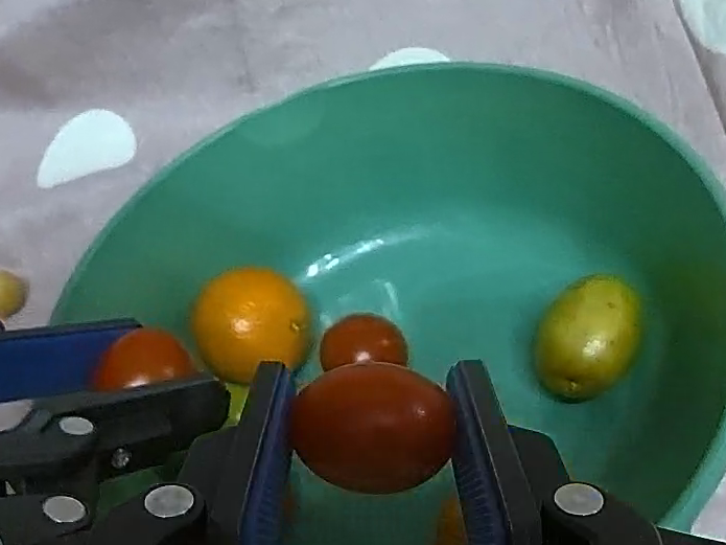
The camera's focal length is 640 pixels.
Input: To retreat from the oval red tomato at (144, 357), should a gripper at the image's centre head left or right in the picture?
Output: Right
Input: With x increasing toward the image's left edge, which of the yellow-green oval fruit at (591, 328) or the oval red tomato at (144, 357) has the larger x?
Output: The oval red tomato
